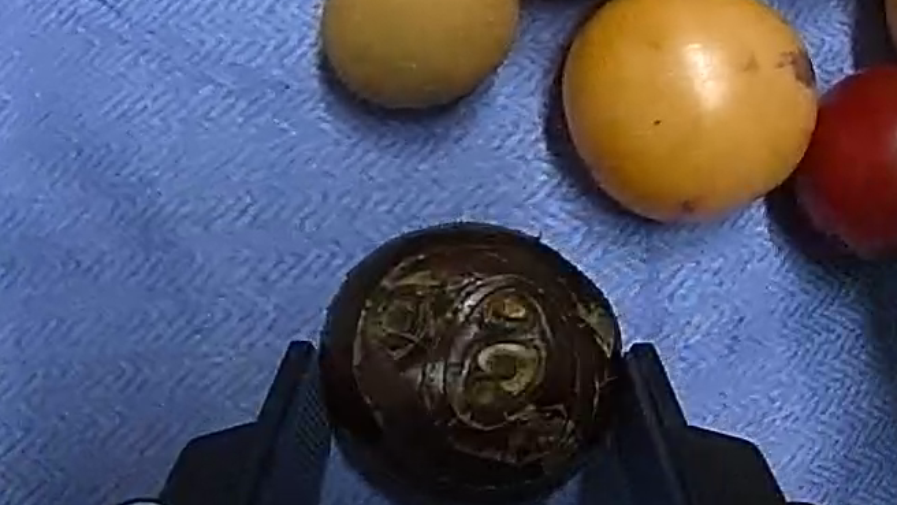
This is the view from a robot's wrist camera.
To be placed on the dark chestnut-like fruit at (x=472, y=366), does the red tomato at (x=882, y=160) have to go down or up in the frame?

Down

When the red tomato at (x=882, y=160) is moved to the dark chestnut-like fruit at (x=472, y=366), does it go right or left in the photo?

Left

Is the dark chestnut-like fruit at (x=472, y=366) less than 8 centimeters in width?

Yes

